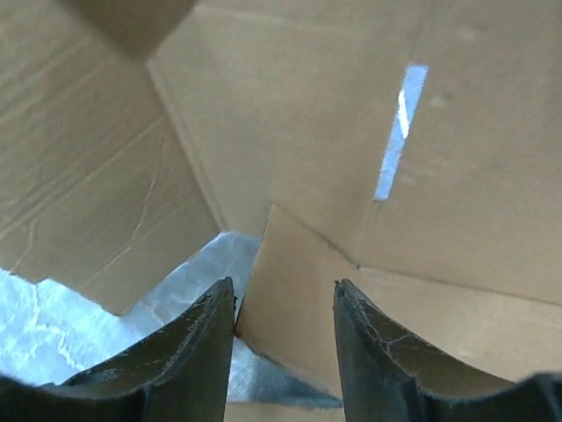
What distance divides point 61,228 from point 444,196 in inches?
4.55

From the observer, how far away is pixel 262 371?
7.09 inches

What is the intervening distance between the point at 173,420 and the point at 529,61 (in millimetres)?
90

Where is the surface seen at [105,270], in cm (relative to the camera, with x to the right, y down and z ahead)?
(-6.4, 2.2, 16.9)

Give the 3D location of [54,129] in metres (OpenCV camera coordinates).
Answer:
(-0.056, -0.020, 0.116)

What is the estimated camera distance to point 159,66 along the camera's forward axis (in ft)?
0.393

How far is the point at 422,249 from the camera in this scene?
171mm

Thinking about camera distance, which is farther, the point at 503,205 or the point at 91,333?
the point at 91,333

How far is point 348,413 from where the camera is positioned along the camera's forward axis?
0.115 m

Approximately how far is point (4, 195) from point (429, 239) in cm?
13.3

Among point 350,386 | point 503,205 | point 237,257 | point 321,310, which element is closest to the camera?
point 350,386

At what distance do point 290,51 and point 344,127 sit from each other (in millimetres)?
27

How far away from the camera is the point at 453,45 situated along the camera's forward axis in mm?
90

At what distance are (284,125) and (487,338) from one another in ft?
0.408

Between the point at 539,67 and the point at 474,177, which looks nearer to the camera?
the point at 539,67

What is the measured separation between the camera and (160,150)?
148 millimetres

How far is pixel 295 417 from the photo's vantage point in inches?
6.71

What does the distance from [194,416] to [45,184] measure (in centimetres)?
7.8

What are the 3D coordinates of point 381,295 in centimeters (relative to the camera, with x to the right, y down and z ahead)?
(4.3, 3.6, 19.4)

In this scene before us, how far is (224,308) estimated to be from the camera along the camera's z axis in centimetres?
12.2

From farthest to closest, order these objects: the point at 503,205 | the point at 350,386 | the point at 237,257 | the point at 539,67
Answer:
the point at 237,257, the point at 503,205, the point at 350,386, the point at 539,67

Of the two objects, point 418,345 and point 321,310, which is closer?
point 418,345

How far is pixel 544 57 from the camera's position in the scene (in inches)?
3.40
